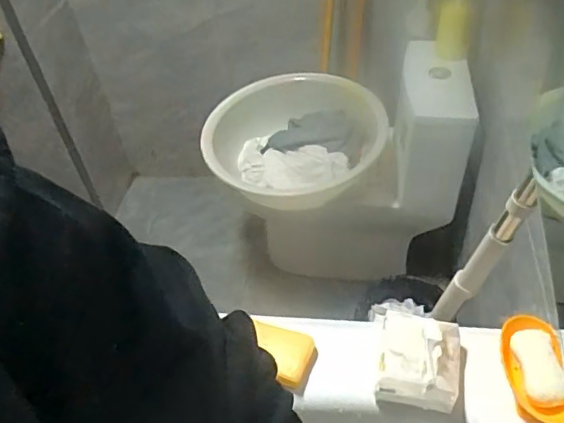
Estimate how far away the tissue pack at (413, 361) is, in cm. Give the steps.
Endpoints: (417, 315), (418, 407)
Physical span: about 10.5 cm
Span in pixels = sqrt((418 - 417)^2 + (407 - 315)^2) = 92 px
Focal length: about 550 px
Depth = focal length * physical span / span in pixels = 550 * 10.5 / 92 = 62.8 cm
